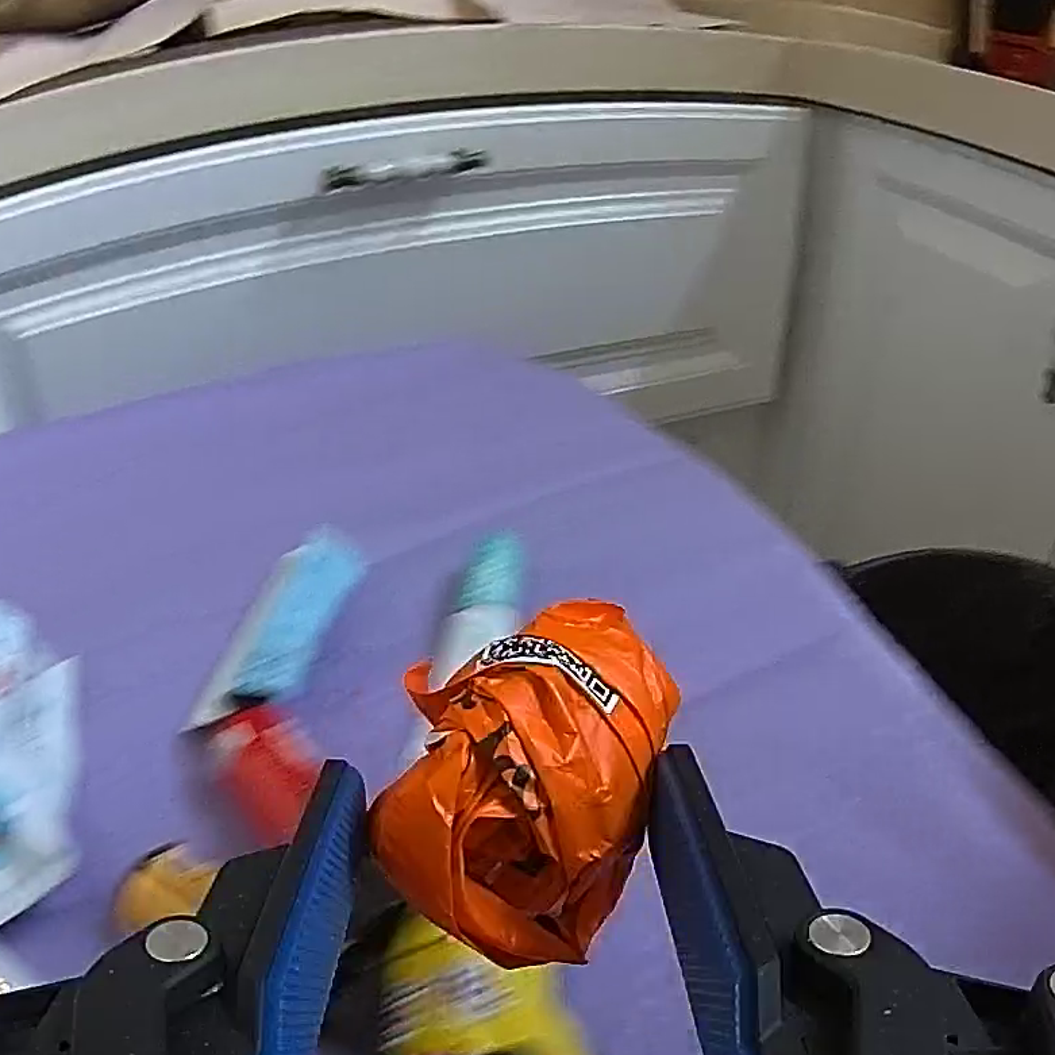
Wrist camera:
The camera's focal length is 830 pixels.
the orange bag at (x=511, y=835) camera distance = 10.5 centimetres
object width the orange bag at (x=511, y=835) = 3.1 centimetres
